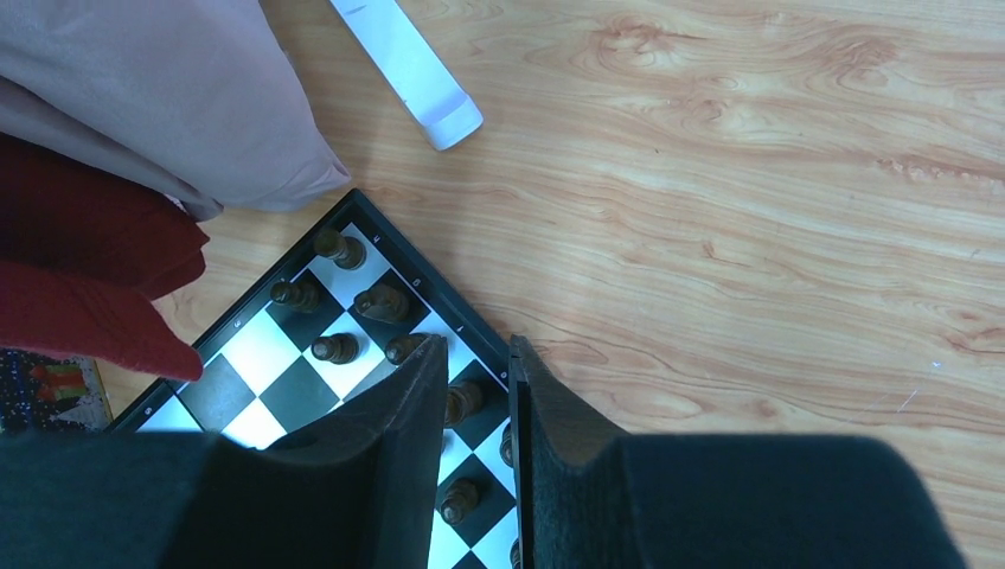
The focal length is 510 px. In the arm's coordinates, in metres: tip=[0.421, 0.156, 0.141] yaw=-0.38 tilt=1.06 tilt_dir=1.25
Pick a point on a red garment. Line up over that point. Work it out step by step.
Red garment: pixel (95, 285)
Going straight down, the gripper lands at: (508, 362)
Gap right in the image ~ -0.115 m
Gap up in the image ~ 0.018 m
Image right, in the arm's axes = (cos(yaw), sin(yaw)) = (cos(-0.38), sin(-0.38)) = (0.929, -0.371)
Image up, in the arm's axes = (-sin(yaw), cos(yaw)) = (0.371, 0.929)
Move = gap right * image right + gap up * image up = -0.115 * (0.929, -0.371) + 0.018 * (0.371, 0.929) = (-0.100, 0.059) m
New position = tip + move = (0.421, 0.156) + (-0.100, 0.059) = (0.321, 0.215) m
Length of the move = sqrt((-0.100)**2 + 0.059**2) = 0.116 m
Lined up before the move (within 0.02 m)? 0.116 >= 0.02, so no
